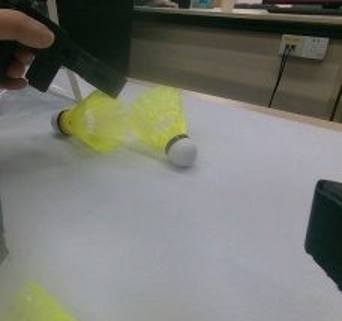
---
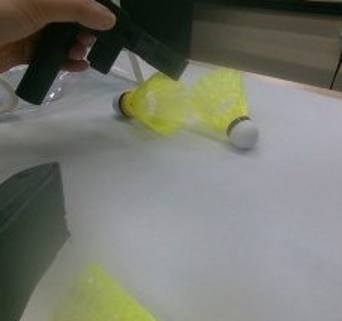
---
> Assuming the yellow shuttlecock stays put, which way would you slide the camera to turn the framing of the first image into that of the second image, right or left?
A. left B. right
A.
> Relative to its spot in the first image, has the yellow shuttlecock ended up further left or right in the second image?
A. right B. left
A.
